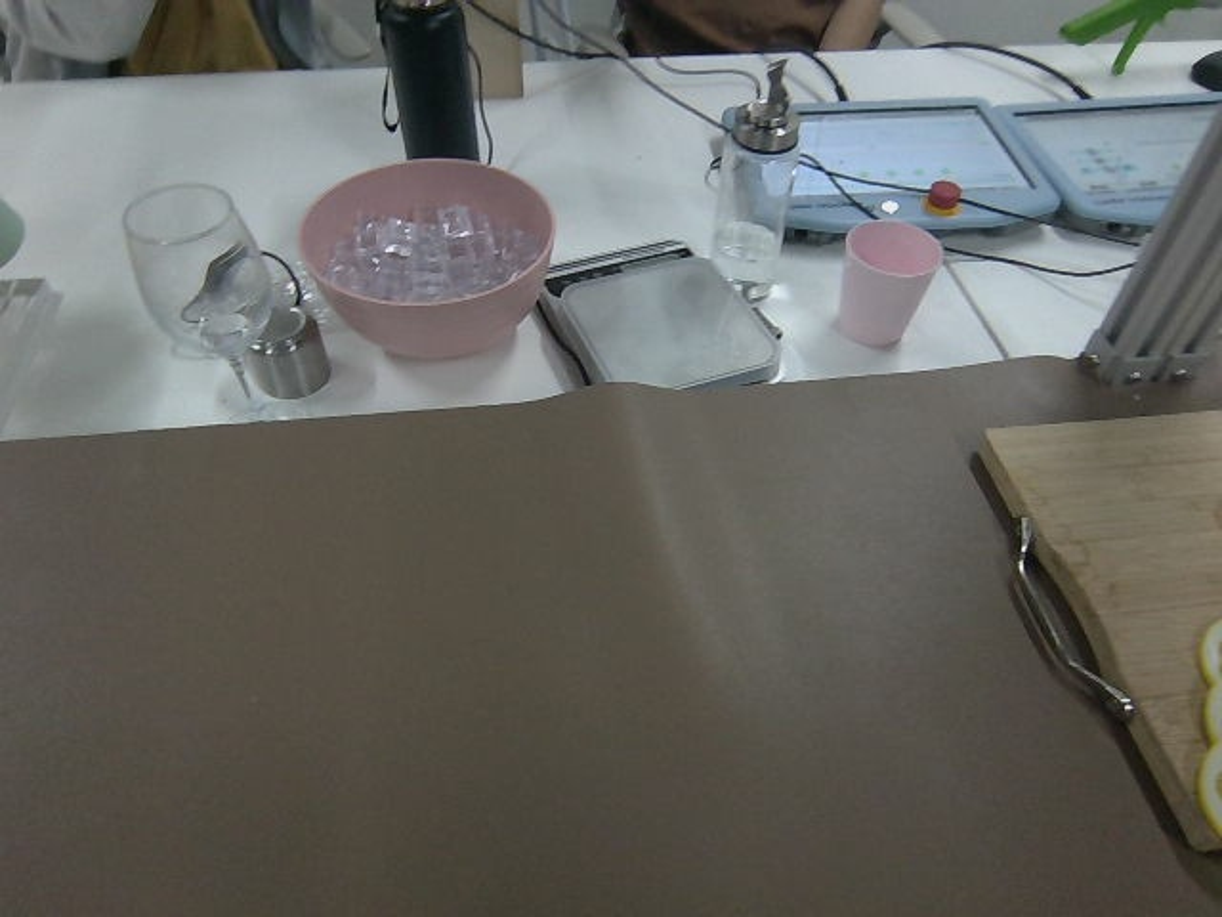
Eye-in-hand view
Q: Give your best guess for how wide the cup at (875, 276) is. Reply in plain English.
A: The real-world width of the cup at (875, 276) is close to 69 mm.
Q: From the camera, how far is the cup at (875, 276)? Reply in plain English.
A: Seen from the camera, the cup at (875, 276) lies at a depth of 704 mm.
